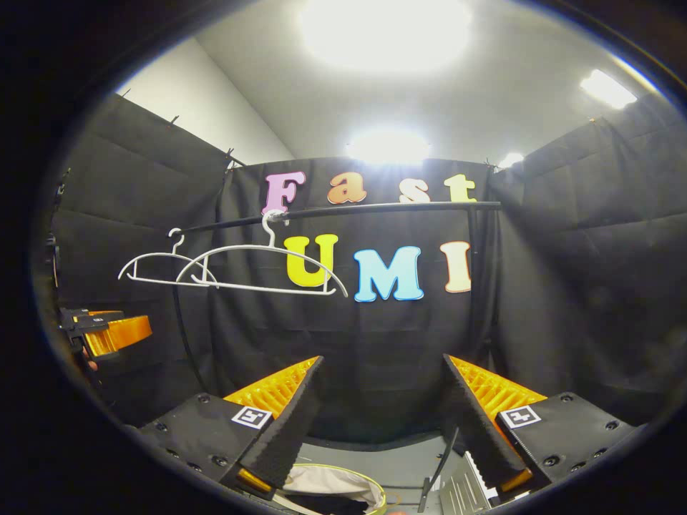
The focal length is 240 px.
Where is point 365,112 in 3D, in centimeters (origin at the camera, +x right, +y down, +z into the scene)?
(15.5, -185.2, 209.6)

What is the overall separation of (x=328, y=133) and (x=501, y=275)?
265.9 centimetres

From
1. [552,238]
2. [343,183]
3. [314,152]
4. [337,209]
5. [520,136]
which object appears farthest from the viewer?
[314,152]

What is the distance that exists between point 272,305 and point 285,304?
82 mm

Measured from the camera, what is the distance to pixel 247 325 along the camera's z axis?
1.19 meters

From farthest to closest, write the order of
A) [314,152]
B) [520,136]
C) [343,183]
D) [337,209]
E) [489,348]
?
[314,152], [520,136], [343,183], [489,348], [337,209]

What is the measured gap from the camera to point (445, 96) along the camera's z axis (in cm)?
162.0

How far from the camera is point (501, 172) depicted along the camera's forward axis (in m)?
1.04

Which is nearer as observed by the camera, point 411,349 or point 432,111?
point 411,349

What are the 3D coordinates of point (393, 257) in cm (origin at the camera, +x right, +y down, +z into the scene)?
(25.7, 0.2, 115.0)

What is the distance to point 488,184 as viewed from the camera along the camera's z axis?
115.9cm

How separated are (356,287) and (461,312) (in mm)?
566

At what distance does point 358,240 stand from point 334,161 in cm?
65.5

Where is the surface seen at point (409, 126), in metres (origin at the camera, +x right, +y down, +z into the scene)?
(0.708, -1.803, 2.247)

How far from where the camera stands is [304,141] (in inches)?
105.38

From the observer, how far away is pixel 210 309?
4.019ft

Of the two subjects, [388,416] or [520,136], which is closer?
[388,416]

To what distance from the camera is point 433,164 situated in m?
1.27

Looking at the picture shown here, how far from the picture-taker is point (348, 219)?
1.26 metres

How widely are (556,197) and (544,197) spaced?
83mm

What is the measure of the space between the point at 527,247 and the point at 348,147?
2688 millimetres

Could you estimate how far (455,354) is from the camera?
974 millimetres

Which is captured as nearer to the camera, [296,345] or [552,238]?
[552,238]
